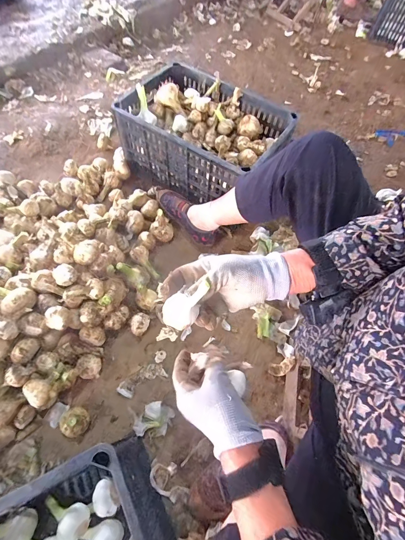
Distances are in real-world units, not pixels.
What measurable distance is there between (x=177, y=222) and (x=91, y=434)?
56.5cm

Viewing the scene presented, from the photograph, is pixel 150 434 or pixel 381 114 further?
pixel 381 114

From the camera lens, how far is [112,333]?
2.213ft

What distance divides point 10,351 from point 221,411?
0.480 m

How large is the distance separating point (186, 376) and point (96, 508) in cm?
32.2

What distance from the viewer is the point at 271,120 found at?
78.8 centimetres

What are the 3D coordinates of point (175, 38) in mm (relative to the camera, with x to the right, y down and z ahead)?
(-138, -1167, 1386)

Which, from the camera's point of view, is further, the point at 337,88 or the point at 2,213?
the point at 337,88

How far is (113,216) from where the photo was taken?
74.6 centimetres

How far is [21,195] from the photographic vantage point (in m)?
0.851

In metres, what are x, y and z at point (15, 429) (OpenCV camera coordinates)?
(-0.370, 0.317, 0.545)

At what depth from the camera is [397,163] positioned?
1.031 metres

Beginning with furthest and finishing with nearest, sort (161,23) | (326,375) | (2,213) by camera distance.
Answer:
(161,23), (2,213), (326,375)

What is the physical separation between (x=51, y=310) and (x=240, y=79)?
1.238 metres

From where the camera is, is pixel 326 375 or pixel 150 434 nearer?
pixel 326 375

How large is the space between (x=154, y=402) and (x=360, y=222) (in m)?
0.527

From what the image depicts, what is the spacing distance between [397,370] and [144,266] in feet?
1.948

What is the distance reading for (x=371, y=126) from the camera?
111.6cm

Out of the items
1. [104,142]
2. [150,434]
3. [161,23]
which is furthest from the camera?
[161,23]

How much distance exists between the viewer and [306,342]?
0.427 m

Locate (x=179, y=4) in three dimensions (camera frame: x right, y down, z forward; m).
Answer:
(-0.115, -1.346, 1.394)

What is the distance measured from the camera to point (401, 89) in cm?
130.5

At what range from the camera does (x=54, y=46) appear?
1129 mm
